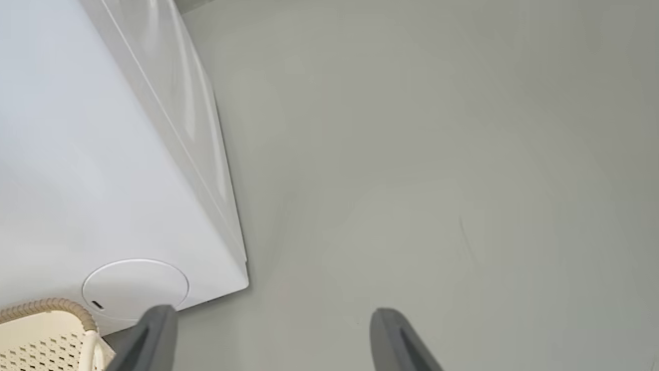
1. Camera-to-point at 540,136 range in millimeters?
599 millimeters
2. Distance from the point at 338,331 to the point at 559,285 in millimeters?
204 millimeters
3. Quick one: the point at 559,285 nearer the lens than the point at 493,85?
yes
4. Find the distance between the point at 165,187 and the point at 615,315. (in millimeters)
391 millimeters
5. Pick the farther one: the point at 165,187 or the point at 338,331.
the point at 338,331
6. Please tell me the depth of the point at 207,266 as seen from the camera. (in millimeters)
476 millimeters
7. Say the depth of the point at 615,315. (in millimeters)
443 millimeters
